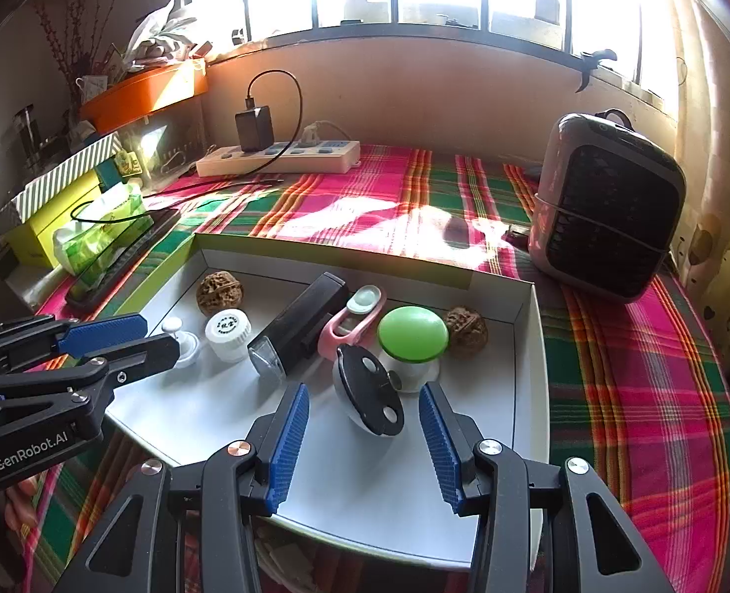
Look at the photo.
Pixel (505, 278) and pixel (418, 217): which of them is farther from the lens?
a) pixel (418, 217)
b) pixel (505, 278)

a

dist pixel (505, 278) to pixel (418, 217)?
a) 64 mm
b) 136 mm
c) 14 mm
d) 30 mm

b

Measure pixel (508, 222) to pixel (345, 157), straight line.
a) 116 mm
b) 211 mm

b

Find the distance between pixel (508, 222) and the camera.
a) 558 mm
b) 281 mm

b

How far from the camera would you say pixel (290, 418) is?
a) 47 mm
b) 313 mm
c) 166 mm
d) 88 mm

d

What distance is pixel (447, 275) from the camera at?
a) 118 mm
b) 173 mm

b

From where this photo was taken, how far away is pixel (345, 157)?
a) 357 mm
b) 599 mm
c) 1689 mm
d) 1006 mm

a

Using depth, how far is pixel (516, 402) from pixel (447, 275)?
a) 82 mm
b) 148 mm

a

